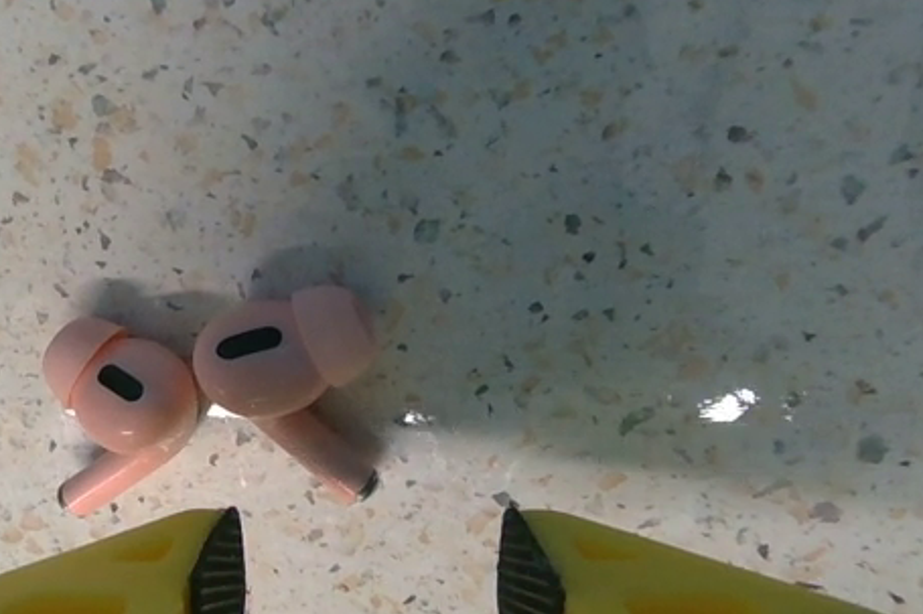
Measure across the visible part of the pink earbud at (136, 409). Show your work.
True size ≈ 1.6 cm
Endpoints: (76, 417), (196, 402)
Size in pixels = √((196 - 76)² + (417 - 402)²) = 121 px
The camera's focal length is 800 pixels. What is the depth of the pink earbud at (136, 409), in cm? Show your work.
Depth = focal length · true size / size in pixels = 800 · 1.6 / 121 = 10.6 cm
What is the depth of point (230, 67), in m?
0.100
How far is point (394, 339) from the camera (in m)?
0.106
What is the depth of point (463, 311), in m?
0.103
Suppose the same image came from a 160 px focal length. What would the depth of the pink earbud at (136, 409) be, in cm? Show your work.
Depth = focal length · true size / size in pixels = 160 · 1.6 / 121 = 2.1 cm
